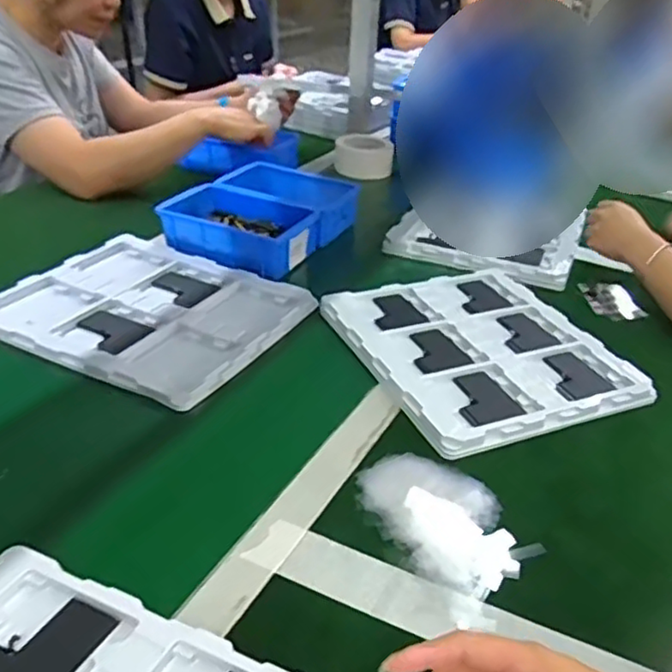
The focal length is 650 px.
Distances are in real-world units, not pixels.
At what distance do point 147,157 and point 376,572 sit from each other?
0.879 m

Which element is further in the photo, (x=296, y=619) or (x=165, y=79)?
(x=165, y=79)

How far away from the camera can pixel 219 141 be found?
1238 millimetres

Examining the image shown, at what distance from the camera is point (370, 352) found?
748mm

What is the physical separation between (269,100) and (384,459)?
3.057 feet

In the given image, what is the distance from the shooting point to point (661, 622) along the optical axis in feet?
1.497

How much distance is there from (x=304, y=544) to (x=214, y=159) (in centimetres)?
90.4

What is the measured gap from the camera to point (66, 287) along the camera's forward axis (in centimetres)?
86.8

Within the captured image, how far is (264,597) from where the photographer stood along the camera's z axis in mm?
473

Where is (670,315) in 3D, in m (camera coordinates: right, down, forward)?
(0.455, -0.025, 0.864)

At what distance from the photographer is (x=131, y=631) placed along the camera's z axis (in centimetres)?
41.6

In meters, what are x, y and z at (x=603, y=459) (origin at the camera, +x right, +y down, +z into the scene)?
(0.260, 0.121, 0.602)

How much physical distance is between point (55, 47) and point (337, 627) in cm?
115.7

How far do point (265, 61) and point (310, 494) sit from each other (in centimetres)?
177.5

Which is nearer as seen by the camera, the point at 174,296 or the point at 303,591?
the point at 303,591

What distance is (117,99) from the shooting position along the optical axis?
141.6 centimetres

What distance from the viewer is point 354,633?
0.449 meters

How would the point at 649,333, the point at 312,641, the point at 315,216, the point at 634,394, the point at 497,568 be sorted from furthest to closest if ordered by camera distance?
the point at 315,216 > the point at 649,333 > the point at 634,394 > the point at 497,568 > the point at 312,641

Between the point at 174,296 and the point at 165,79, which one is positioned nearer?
the point at 174,296

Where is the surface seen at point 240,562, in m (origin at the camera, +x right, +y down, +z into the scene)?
(-0.075, 0.182, 0.501)

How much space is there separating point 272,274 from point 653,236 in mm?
525

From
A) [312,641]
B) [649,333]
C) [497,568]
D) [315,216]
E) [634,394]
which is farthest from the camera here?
[315,216]

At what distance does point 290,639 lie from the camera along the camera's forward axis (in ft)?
1.467
